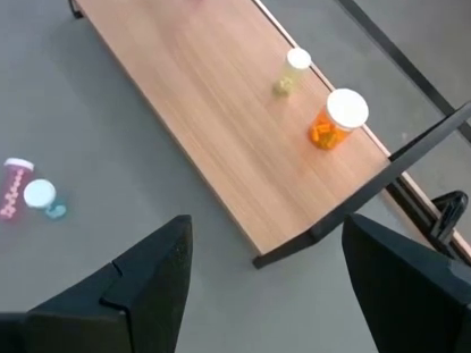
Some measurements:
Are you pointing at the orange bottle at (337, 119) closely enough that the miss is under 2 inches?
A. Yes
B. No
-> B
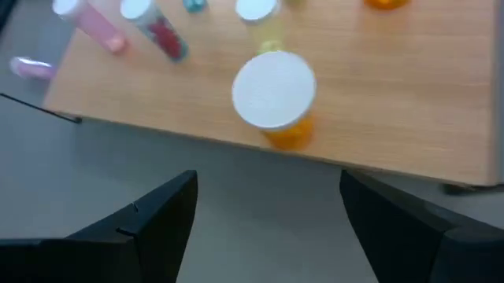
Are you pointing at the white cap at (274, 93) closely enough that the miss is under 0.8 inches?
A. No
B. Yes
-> A
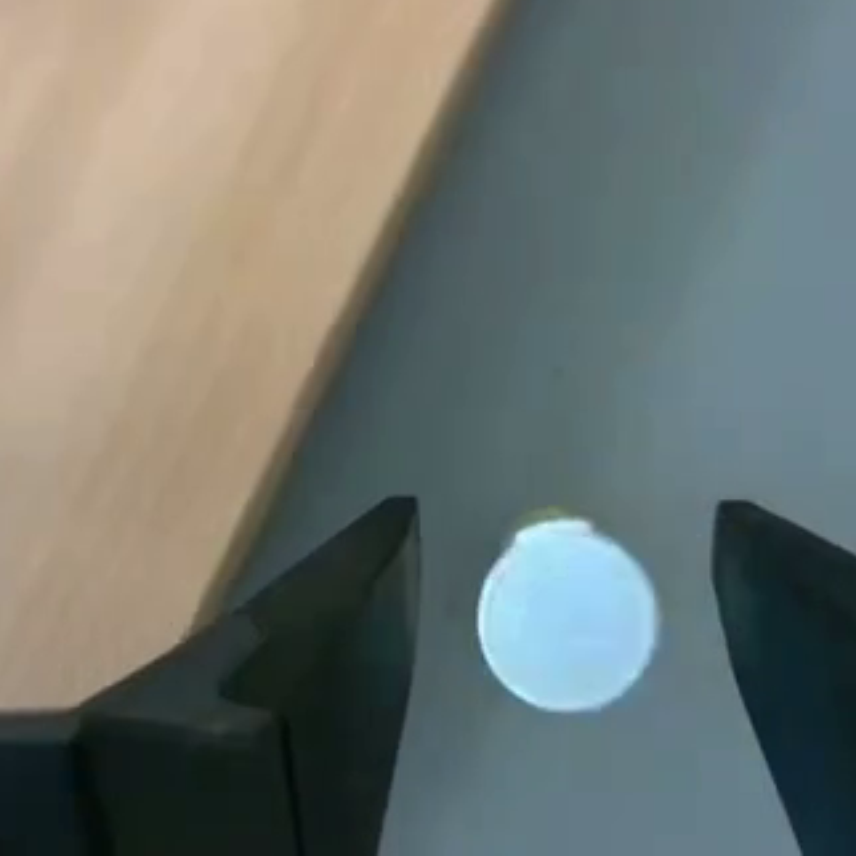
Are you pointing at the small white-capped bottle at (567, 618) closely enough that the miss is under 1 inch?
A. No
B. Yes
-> B
